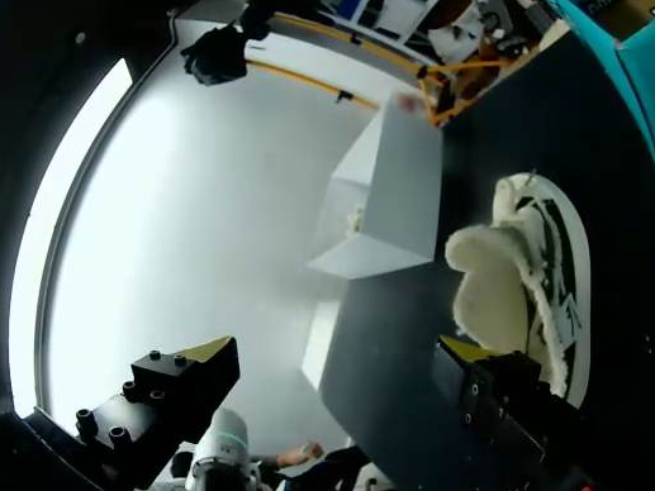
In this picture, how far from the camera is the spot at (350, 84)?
188.2cm
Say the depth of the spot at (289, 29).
164.8cm
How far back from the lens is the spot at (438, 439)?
25.8cm
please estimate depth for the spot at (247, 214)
158.0cm
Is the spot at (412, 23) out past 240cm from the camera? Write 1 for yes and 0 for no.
0
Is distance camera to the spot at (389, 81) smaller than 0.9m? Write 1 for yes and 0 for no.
0
